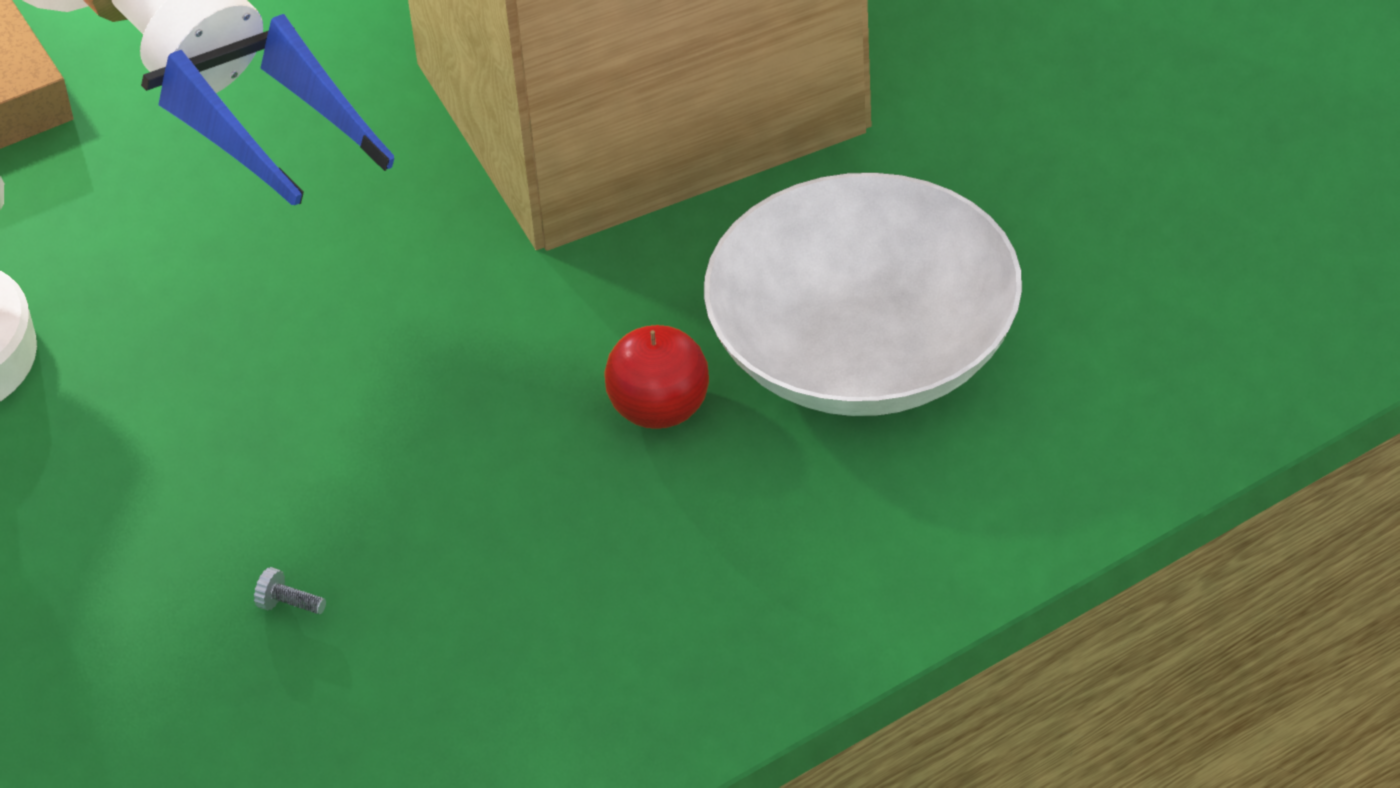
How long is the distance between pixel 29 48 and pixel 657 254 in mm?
442

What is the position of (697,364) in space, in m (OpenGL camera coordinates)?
(-0.001, 0.017, -2.298)

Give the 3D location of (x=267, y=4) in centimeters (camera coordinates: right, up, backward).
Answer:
(-28.7, 25.8, -260.3)

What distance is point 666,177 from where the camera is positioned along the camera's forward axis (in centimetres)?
243.5

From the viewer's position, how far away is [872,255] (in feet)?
7.855

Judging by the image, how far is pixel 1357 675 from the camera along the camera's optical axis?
295.7cm

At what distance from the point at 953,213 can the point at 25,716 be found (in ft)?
2.064

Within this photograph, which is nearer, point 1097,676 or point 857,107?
point 857,107

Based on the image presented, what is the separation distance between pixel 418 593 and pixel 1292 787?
2.930 ft

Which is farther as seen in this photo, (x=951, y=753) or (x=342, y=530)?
(x=951, y=753)

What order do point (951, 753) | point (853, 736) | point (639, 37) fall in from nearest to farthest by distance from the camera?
point (853, 736)
point (639, 37)
point (951, 753)

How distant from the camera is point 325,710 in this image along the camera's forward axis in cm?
219.7

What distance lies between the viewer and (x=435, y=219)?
8.059 feet

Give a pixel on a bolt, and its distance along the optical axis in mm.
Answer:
(278, 591), 2238 mm

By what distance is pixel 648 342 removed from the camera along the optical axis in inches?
90.40

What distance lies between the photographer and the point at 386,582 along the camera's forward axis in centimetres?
225.8

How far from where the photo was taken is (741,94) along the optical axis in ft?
7.922

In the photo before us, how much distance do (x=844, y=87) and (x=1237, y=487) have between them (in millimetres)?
376
